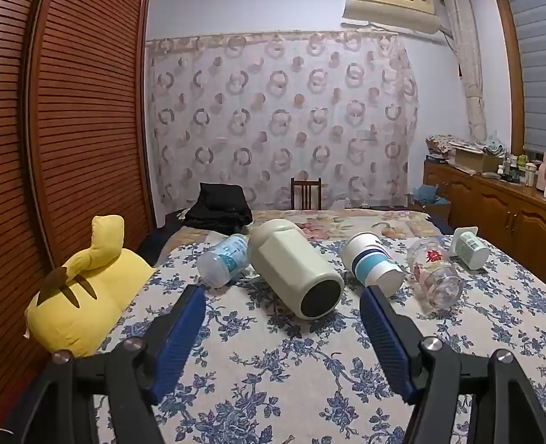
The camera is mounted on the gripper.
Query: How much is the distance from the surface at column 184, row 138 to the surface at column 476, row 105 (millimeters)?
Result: About 2397 mm
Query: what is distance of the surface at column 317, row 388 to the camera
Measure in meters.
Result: About 0.209 m
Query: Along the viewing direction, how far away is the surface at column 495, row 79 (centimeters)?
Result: About 130.9 cm
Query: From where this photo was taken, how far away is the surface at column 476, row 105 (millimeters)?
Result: About 1528 mm
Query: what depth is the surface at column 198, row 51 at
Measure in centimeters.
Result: About 180.6 cm
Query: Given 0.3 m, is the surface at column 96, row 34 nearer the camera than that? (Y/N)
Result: N
